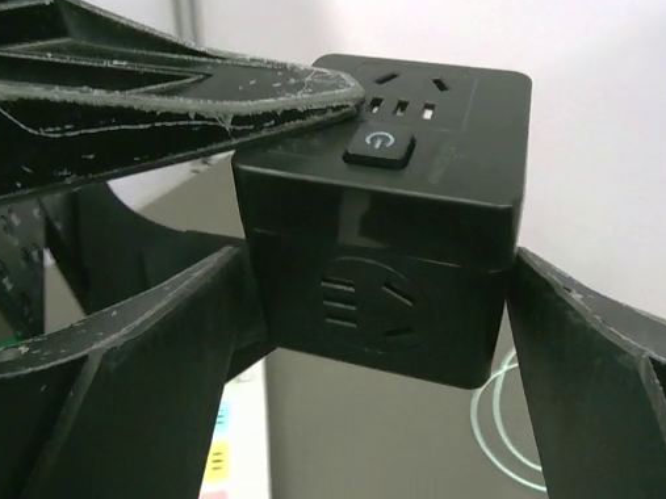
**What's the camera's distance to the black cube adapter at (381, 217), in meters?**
Approx. 0.099 m.

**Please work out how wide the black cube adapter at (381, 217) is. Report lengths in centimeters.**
Approx. 5.6 cm.

